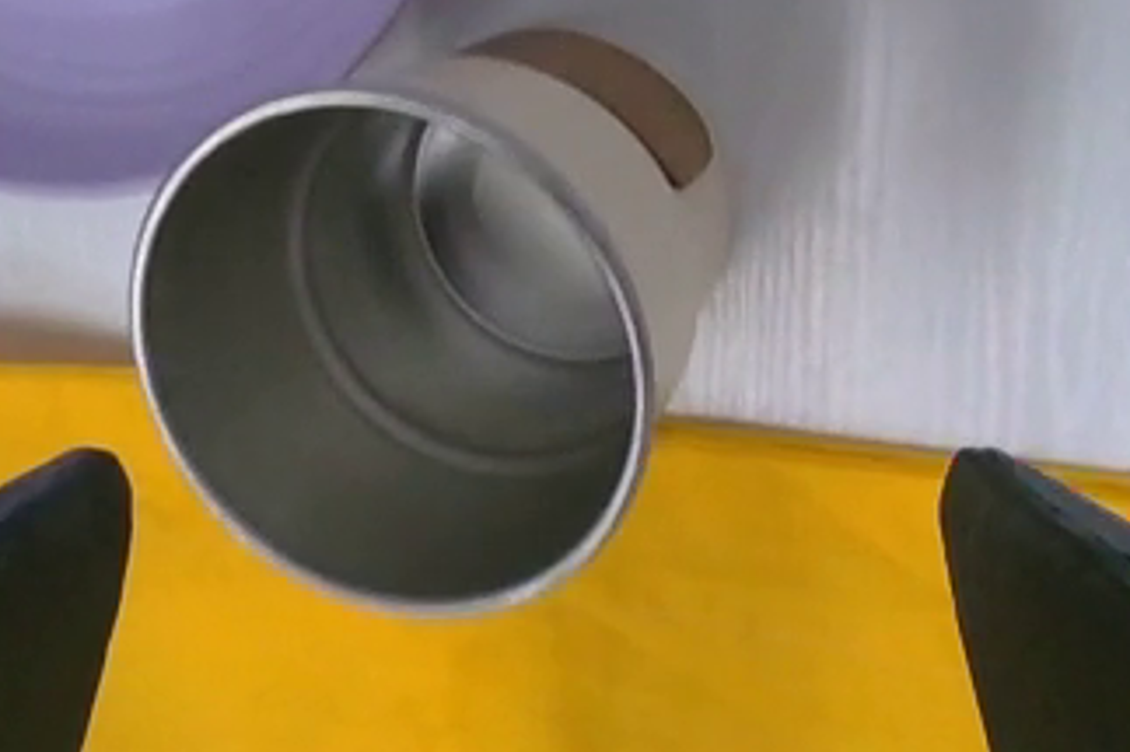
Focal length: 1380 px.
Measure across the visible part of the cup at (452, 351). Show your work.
True size ≈ 7.5 cm
Endpoints: (377, 79), (522, 601)
Apparent size = √((522 − 377)² + (601 − 79)²) = 542 px
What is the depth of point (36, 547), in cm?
12.2
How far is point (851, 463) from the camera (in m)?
0.257
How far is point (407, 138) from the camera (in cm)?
26.0
